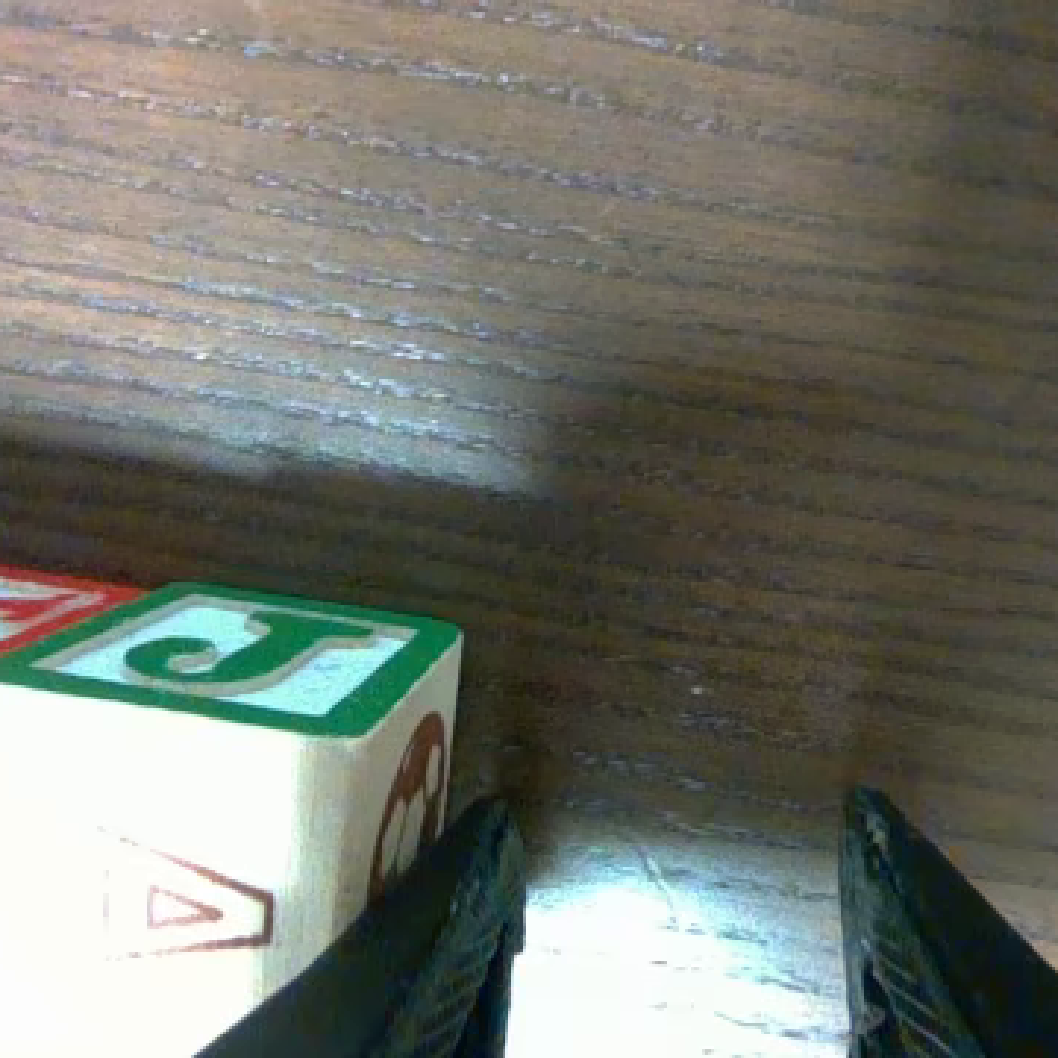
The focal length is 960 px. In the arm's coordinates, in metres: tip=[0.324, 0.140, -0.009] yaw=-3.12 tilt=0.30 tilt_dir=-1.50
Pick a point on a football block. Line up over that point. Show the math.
Football block: at (89, 783)
Going straight down, the gripper lands at: (657, 863)
Error right in the image ≈ -0.041 m
Error up in the image ≈ 0.019 m
Image right, in the arm's axes = (cos(yaw), sin(yaw)) = (cos(-3.12), sin(-3.12)) = (-1.000, -0.022)
Image up, in the arm's axes = (-sin(yaw), cos(yaw)) = (0.022, -1.000)
Move = error right × image right + error up × image up = -0.041 × (-1.000, -0.022) + 0.019 × (0.022, -1.000) = (0.041, -0.018) m
New position = tip + move = (0.324, 0.140) + (0.041, -0.018) = (0.365, 0.122) m
Length of the move = √(0.041² + (-0.018)²) = 0.045 m
Lined up before the move (within 0.02 m)? 0.045 ≥ 0.02, so no
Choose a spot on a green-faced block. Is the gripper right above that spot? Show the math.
Green-faced block: at (239, 656)
Going straight down, the gripper lands at: (657, 863)
Error right in the image ≈ -0.034 m
Error up in the image ≈ 0.026 m
Image right, in the arm's axes = (cos(yaw), sin(yaw)) = (cos(-3.12), sin(-3.12)) = (-1.000, -0.022)
Image up, in the arm's axes = (-sin(yaw), cos(yaw)) = (0.022, -1.000)
Move = error right × image right + error up × image up = -0.034 × (-1.000, -0.022) + 0.026 × (0.022, -1.000) = (0.035, -0.025) m
New position = tip + move = (0.324, 0.140) + (0.035, -0.025) = (0.359, 0.115) m
Length of the move = √(0.035² + (-0.025)²) = 0.043 m
Lined up (within 0.02 m)? 0.043 ≥ 0.02, so no
